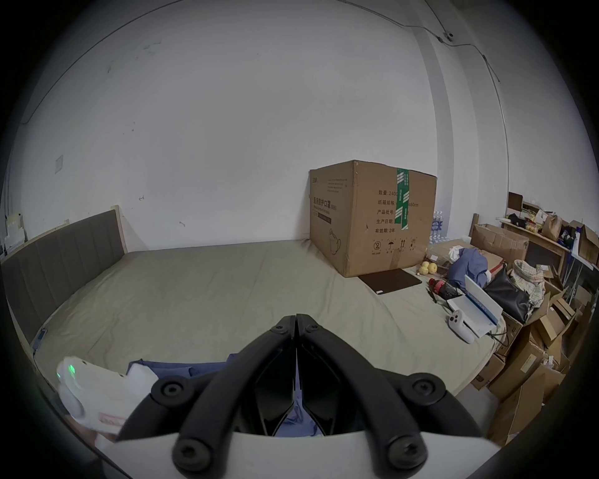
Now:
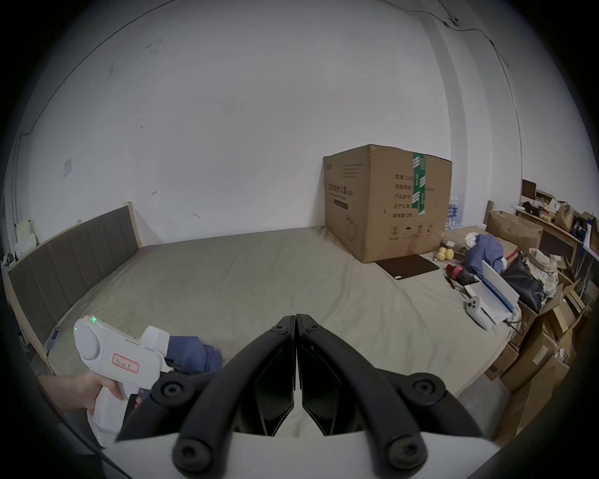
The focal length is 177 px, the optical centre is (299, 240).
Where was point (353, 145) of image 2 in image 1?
[340, 159]
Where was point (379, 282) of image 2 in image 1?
[360, 297]
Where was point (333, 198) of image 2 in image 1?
[318, 211]
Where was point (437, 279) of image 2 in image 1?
[419, 294]
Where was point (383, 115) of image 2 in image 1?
[371, 130]
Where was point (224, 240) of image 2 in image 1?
[208, 250]
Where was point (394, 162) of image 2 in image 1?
[378, 178]
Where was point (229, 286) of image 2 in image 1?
[211, 297]
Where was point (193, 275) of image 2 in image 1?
[176, 284]
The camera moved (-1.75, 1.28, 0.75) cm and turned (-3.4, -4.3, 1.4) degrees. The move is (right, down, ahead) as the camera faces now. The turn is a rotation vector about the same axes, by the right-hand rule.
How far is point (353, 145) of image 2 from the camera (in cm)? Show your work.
In image 1: (340, 159)
Lens distortion: too large to triangulate
Estimated depth: about 110.1 cm
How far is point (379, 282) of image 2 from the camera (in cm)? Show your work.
In image 1: (360, 297)
Lens distortion: too large to triangulate
Estimated depth: about 59.5 cm
